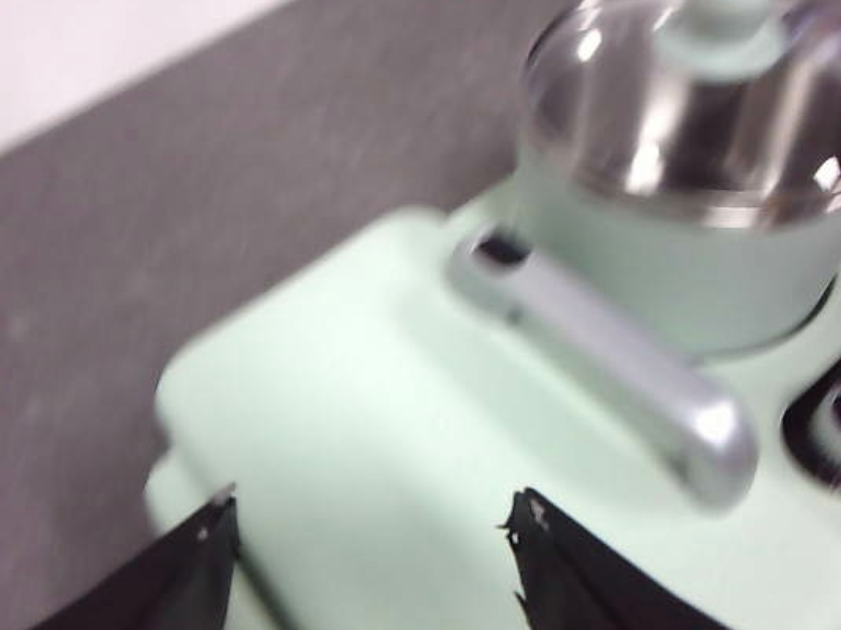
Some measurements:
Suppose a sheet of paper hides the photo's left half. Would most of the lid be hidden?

No

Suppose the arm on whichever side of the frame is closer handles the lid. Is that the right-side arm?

Yes

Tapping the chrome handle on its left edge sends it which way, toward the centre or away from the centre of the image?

Away from the centre

